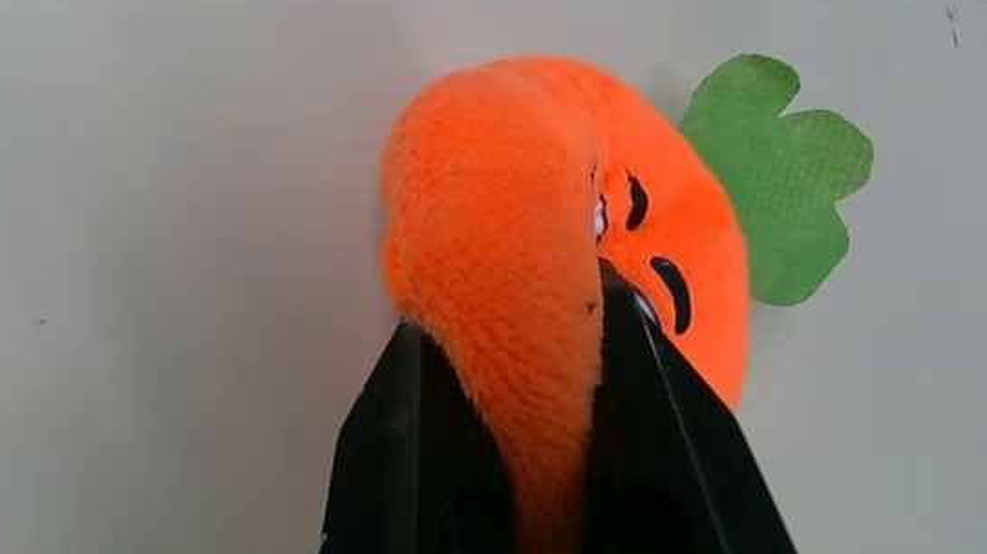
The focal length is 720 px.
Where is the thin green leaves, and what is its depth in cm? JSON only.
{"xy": [781, 178], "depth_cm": 13.7}
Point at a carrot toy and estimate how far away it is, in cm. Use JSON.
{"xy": [551, 287], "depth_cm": 6.9}
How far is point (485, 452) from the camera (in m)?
0.06
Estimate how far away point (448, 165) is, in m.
0.08
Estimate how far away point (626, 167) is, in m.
0.11
